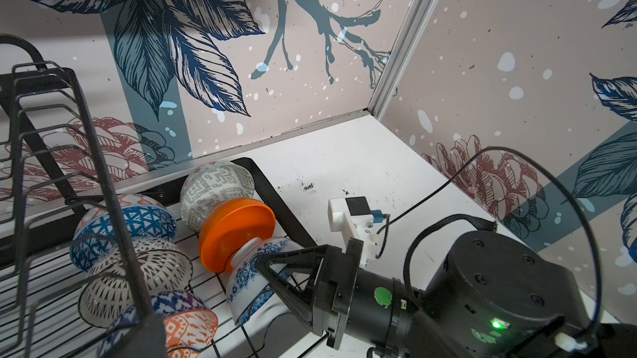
<question>Say the depth of the plain orange bowl at pixel (241, 218). Answer in a sentence.</question>
<answer>I'd estimate 34.8cm.</answer>
<question>Must the end effector translate rightward to align with the plain orange bowl at pixel (241, 218)?</question>
<answer>no</answer>
